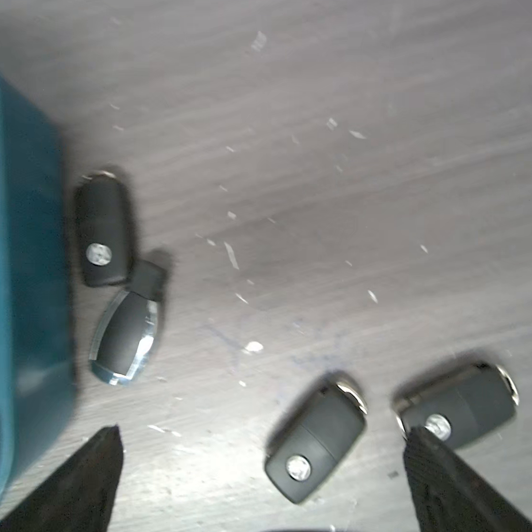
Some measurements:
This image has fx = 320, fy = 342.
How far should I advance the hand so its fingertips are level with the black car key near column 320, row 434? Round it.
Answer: Roughly 6 cm
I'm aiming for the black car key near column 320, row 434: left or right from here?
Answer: Right
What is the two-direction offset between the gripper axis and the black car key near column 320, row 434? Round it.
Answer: Right by 3 cm, then down by 8 cm
